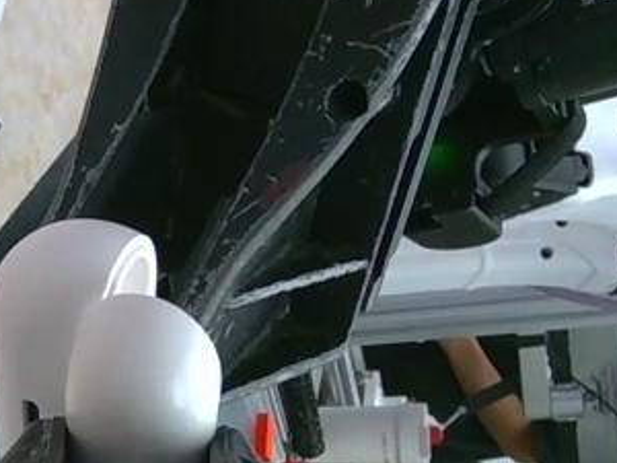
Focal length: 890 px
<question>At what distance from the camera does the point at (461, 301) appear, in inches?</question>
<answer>31.9 in.</answer>
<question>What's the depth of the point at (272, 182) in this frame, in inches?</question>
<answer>6.9 in.</answer>
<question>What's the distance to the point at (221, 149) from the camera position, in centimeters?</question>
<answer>21.4 cm.</answer>
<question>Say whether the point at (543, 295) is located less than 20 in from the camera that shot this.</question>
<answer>Nope.</answer>
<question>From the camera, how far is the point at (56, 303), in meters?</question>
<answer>0.139 m.</answer>
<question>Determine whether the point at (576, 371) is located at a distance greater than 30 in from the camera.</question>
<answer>Yep.</answer>
